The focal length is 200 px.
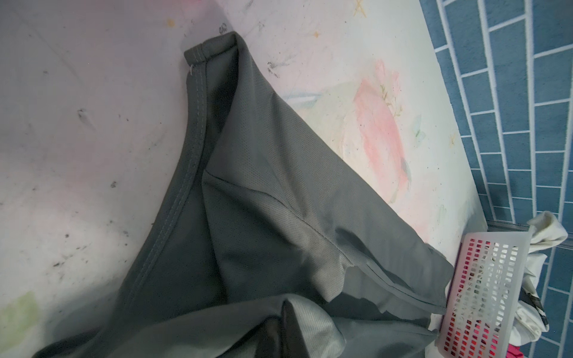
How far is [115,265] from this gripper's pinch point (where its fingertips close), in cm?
10.4

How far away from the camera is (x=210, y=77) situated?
13.5 centimetres

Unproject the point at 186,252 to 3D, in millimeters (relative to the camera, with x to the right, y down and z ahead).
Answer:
(-65, 37, 141)

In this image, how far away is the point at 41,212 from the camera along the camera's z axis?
0.340 feet

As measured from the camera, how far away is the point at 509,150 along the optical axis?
0.434m

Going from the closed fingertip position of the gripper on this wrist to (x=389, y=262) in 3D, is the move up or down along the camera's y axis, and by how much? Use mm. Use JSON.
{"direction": "down", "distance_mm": 41}

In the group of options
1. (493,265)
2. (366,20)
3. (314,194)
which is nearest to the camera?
(314,194)

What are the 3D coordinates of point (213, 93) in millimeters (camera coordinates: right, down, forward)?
(-45, -65, 138)

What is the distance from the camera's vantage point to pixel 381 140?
264mm

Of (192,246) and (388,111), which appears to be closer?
(192,246)

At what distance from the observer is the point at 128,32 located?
0.115 m

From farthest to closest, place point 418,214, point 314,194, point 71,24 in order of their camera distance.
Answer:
point 418,214 → point 314,194 → point 71,24

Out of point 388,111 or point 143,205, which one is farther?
point 388,111

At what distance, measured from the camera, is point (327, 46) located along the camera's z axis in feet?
0.646

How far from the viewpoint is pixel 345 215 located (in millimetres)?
223

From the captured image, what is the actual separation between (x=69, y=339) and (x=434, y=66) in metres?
0.502

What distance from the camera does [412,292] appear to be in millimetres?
341

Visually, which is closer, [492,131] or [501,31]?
[501,31]

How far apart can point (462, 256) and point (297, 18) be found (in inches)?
23.58

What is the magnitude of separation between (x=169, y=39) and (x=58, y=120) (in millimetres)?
74

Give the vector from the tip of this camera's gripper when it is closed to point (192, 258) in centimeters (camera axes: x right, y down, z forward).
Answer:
(-6.1, -0.9, 4.9)

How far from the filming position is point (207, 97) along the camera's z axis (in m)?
0.136

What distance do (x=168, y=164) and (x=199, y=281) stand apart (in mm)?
81

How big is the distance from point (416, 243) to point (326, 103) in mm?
270

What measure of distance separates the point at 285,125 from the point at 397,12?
23.6 cm

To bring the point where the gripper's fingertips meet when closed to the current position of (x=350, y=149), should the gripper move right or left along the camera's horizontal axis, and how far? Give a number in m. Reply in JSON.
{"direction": "right", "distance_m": 0.083}

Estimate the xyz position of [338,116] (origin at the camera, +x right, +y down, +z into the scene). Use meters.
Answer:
(0.064, -0.079, 0.216)
